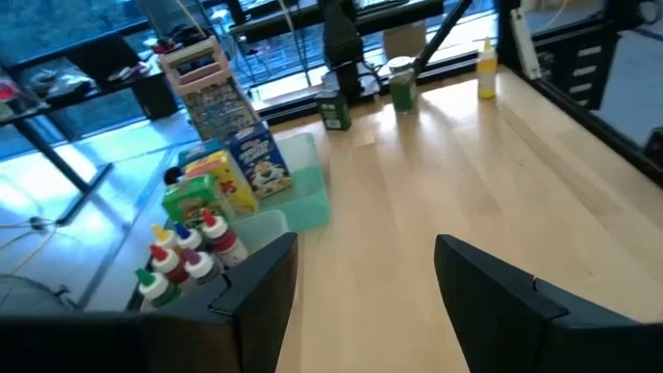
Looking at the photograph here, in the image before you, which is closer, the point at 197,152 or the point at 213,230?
the point at 213,230

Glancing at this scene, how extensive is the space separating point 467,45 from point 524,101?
0.276 meters

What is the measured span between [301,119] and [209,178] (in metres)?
0.378

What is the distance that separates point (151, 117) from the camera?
134.49 inches

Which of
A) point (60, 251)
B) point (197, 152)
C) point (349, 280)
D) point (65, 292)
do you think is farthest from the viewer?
point (60, 251)

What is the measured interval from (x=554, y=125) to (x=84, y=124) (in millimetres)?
4282

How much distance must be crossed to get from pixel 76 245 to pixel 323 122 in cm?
224.5

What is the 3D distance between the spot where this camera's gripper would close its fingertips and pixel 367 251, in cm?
36.0

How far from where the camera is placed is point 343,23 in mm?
701

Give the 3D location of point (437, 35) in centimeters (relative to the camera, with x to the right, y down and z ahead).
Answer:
(22.6, -33.7, 73.0)

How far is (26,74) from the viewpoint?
328.8 cm

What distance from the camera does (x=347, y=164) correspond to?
629 millimetres

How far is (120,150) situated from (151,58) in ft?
4.927

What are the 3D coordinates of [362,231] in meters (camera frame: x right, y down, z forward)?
(0.040, 0.061, 0.493)

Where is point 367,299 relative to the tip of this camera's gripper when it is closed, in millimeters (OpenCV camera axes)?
(30, 115, 297)

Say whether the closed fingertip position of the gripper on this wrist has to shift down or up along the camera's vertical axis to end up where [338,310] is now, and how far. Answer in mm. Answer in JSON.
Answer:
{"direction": "down", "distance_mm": 127}

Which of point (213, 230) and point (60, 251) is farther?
point (60, 251)

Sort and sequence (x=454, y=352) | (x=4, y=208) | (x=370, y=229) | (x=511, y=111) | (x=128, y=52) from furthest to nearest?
(x=4, y=208), (x=128, y=52), (x=511, y=111), (x=370, y=229), (x=454, y=352)

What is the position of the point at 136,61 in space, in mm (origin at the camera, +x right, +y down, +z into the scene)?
(-1191, -768, 1993)

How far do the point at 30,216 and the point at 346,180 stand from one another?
3078 millimetres

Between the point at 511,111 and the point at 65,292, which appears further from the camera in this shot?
the point at 65,292

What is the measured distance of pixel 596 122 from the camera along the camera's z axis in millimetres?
529

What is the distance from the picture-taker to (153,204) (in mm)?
2286

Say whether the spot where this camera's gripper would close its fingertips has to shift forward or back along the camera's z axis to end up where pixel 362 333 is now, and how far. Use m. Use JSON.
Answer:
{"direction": "forward", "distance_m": 0.268}

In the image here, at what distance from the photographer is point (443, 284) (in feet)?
0.319

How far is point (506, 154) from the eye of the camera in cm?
53.3

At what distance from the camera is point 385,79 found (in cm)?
80.5
